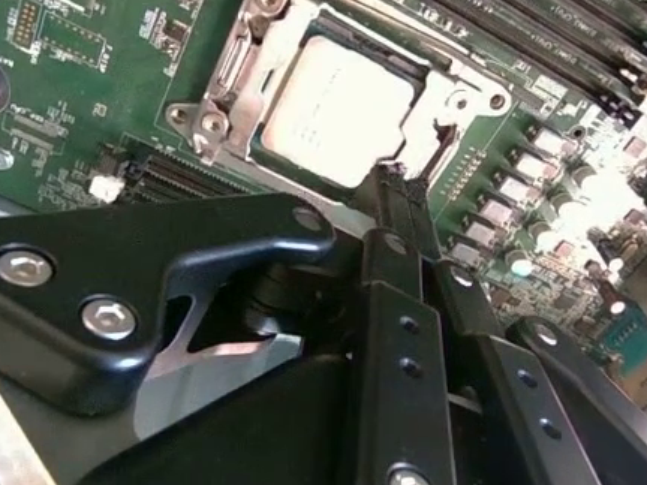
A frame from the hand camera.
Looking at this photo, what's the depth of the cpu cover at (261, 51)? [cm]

Roughly 18.9 centimeters.

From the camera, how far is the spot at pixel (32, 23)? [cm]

The spot at pixel (32, 23) sits about 19.5 centimeters away.

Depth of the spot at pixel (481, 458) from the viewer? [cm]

8.2 centimeters.

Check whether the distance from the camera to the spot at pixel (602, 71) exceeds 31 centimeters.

No

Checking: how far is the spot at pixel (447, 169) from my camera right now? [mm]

The spot at pixel (447, 169) sits about 214 millimeters away.

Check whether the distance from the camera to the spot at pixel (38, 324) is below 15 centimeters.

Yes

